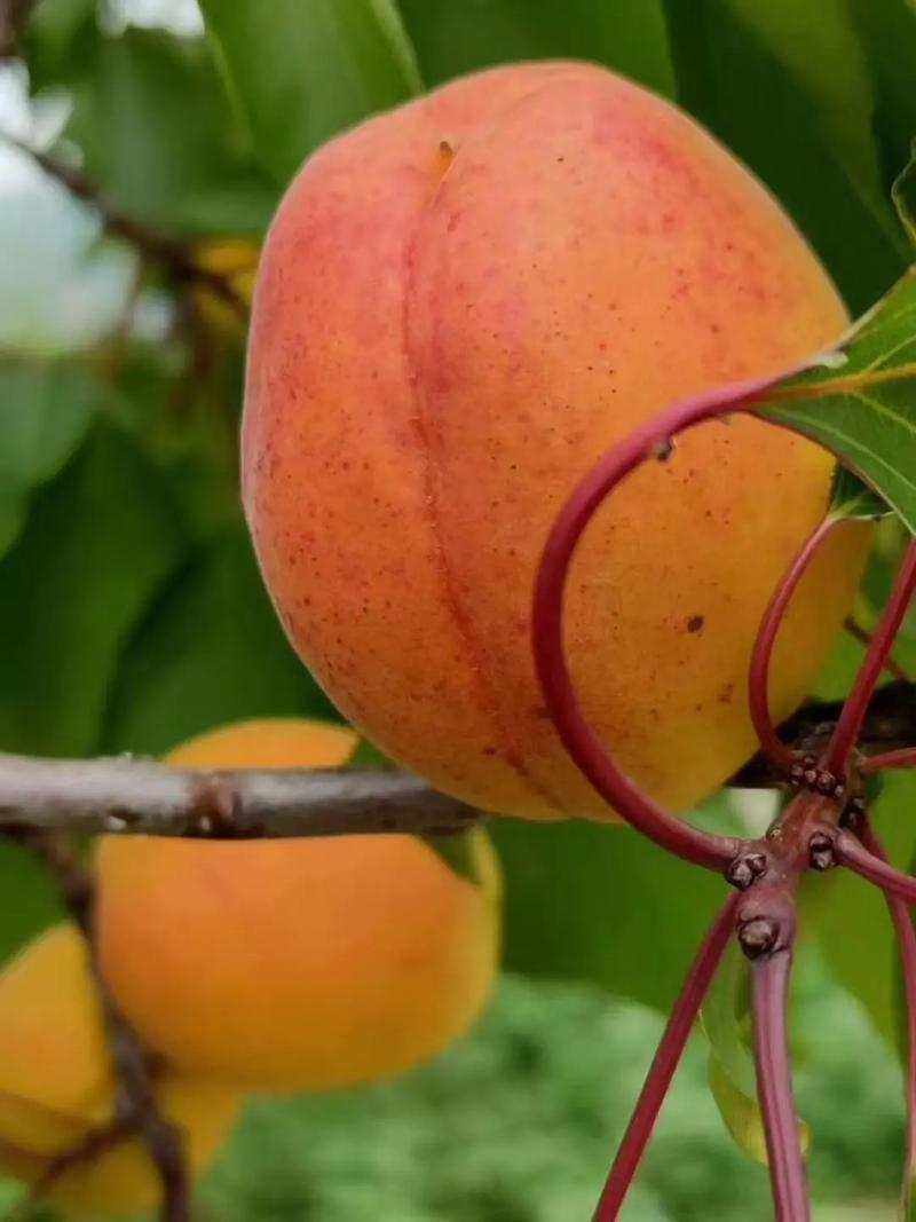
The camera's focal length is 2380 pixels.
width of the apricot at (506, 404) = 4.4cm
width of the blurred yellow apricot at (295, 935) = 4.1cm
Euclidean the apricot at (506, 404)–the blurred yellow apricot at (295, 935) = 9.3cm
